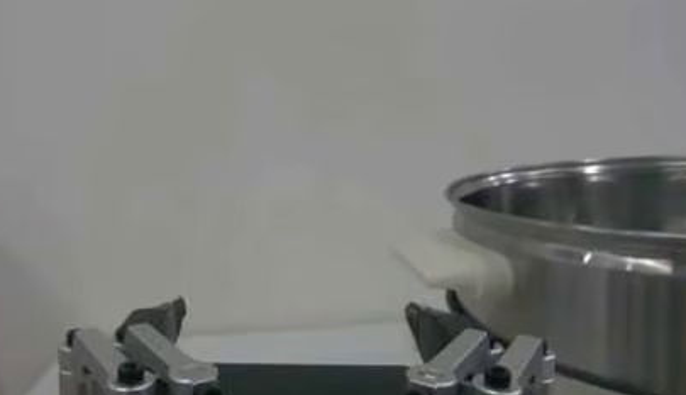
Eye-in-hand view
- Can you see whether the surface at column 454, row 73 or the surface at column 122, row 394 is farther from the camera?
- The surface at column 454, row 73 is further.
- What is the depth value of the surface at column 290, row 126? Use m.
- The camera is 0.684 m from the surface at column 290, row 126.
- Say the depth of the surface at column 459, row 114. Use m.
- It's 0.702 m away.
